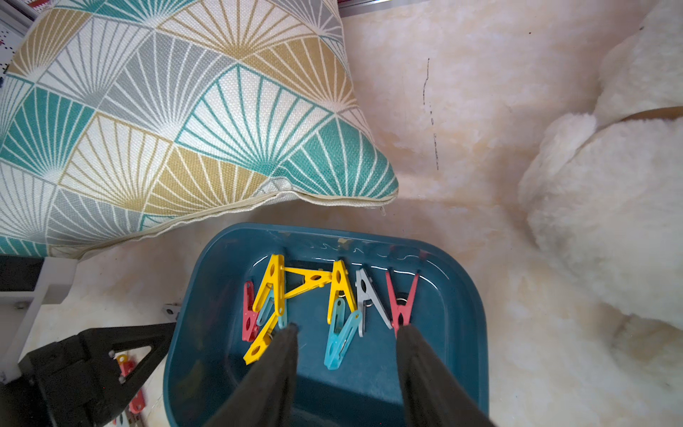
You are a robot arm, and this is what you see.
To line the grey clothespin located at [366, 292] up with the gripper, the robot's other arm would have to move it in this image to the left.
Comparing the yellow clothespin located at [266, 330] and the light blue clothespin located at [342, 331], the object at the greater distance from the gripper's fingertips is the yellow clothespin.
